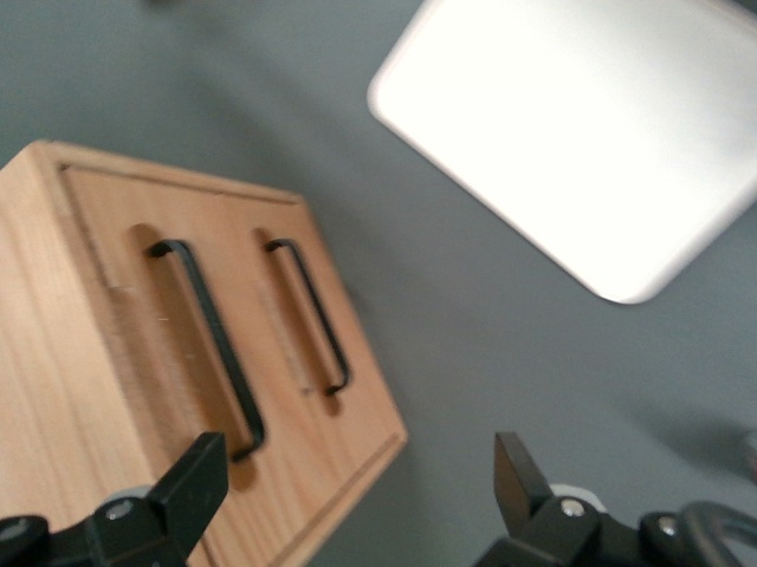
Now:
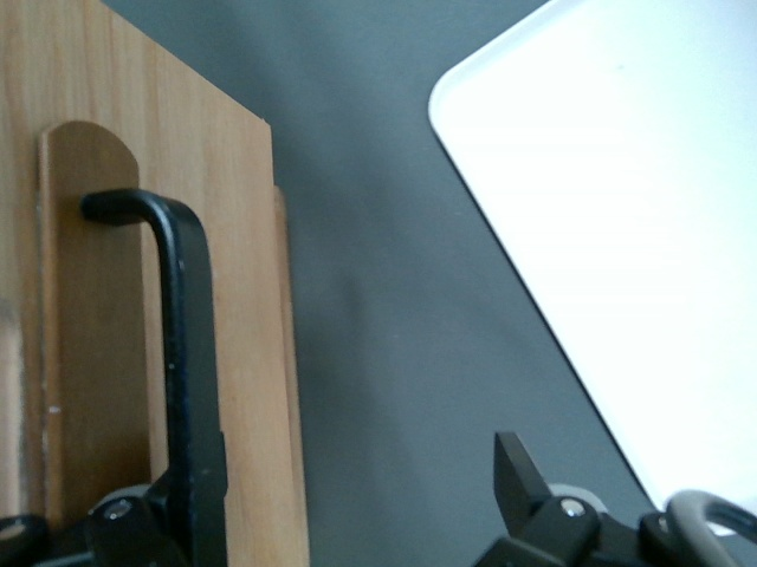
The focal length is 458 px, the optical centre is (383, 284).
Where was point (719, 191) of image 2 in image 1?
[572, 88]
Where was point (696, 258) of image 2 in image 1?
[573, 135]
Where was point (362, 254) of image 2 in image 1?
[366, 216]
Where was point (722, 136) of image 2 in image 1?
[560, 53]
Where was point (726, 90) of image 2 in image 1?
[553, 23]
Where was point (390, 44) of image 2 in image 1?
[335, 73]
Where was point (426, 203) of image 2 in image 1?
[395, 167]
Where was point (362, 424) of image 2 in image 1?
[405, 328]
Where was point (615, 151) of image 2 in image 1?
[500, 87]
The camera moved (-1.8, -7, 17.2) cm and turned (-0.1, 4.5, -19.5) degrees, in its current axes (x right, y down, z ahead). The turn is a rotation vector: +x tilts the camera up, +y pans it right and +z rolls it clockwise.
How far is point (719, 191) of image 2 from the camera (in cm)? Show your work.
Match in image 1: (572, 88)
Lens distortion: small
Without the rotation = (572, 88) rotated by (0.1, -4.5, 19.5) degrees = (584, 160)
Shift in x = 584 - 719 = -135 px
Pixels from centre = 584 - 383 = 201 px
Depth = (focal length * move right - pixels from centre * move ahead) / shift = (458 * (-1.8) - 201 * 17.2) / (-135) = (-824.4 - 3457.2) / (-135) = -4281.6 / (-135) = 31.7 cm
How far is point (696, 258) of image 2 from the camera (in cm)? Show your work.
Match in image 1: (573, 135)
Lens distortion: small
Without the rotation = (573, 135) rotated by (0.1, -4.5, 19.5) degrees = (570, 203)
Shift in x = 570 - 696 = -126 px
Pixels from centre = 570 - 383 = 187 px
Depth = (focal length * move right - pixels from centre * move ahead) / shift = (458 * (-1.8) - 187 * 17.2) / (-126) = (-824.4 - 3216.4) / (-126) = -4040.8 / (-126) = 32.1 cm
